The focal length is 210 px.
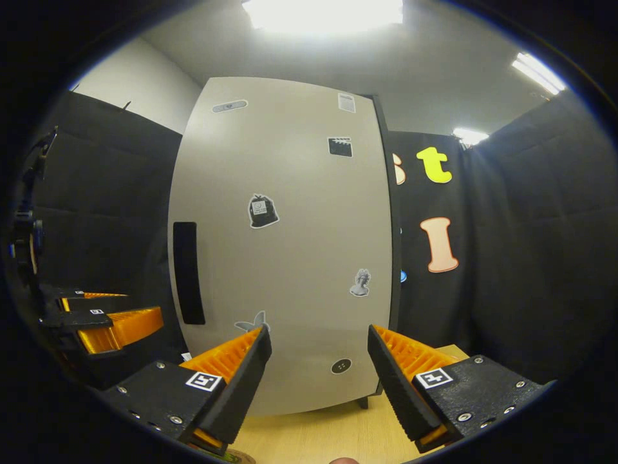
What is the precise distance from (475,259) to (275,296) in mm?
1022

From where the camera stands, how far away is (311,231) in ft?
0.952

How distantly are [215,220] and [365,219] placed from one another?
226 mm

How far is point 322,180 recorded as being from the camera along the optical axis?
30.3cm

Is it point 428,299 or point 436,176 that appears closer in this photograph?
point 428,299

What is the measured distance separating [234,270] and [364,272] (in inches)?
7.73

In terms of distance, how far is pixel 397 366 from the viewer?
0.083 m

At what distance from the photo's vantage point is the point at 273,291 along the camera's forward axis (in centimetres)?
26.4

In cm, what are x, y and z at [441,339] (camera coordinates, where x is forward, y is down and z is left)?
(70.8, 58.9, -63.4)

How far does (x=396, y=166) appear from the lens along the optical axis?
105.4cm

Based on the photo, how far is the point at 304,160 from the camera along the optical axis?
29.7 centimetres

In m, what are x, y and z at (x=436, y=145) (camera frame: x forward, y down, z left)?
(1.044, -0.654, -0.828)

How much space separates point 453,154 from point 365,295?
1.283m

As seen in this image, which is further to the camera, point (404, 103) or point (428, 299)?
point (404, 103)

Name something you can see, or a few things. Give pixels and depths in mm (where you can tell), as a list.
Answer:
- black vertical bar handle (188, 272)
- door (284, 245): 276 mm

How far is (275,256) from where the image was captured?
0.888 feet

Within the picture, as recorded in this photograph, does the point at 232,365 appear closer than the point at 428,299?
Yes

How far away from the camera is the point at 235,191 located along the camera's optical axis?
261mm
